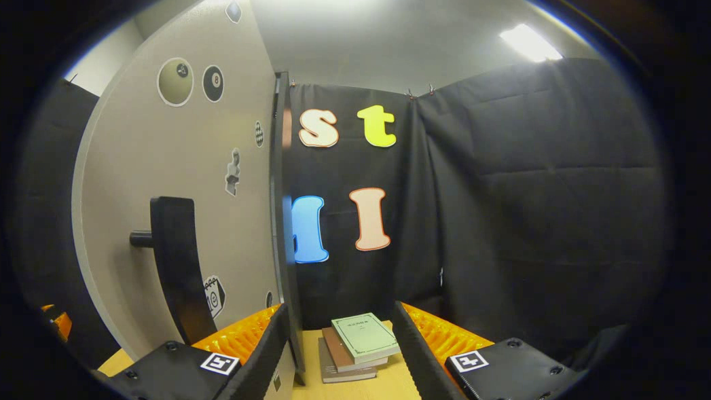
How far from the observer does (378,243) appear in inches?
34.99

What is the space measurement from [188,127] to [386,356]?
0.722 metres

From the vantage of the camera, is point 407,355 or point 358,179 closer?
point 407,355

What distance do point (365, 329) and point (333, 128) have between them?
2.970 ft

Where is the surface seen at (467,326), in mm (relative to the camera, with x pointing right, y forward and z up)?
(483, 671, -580)

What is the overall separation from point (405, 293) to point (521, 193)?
681 mm

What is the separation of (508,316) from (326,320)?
2.459ft

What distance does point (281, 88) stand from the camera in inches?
15.23

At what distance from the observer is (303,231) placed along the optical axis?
79.4 cm

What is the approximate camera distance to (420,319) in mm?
112

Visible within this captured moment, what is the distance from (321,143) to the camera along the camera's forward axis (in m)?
0.882

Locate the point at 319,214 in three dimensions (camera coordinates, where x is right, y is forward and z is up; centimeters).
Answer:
(-13.9, 83.2, -6.2)

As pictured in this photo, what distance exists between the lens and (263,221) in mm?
332

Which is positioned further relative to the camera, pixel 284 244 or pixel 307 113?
pixel 307 113

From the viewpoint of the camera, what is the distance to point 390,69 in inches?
44.46

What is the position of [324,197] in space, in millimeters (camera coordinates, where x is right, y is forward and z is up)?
(-120, 851, 10)

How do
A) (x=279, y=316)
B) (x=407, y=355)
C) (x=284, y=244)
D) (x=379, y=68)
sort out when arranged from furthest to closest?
(x=379, y=68)
(x=284, y=244)
(x=279, y=316)
(x=407, y=355)

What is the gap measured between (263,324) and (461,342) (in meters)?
0.115

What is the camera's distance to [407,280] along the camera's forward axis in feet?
2.893

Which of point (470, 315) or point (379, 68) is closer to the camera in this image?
point (470, 315)

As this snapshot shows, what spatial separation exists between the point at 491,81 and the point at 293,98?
943mm

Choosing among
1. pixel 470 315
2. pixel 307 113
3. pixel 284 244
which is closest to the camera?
pixel 284 244

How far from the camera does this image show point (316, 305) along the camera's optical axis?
0.765 metres
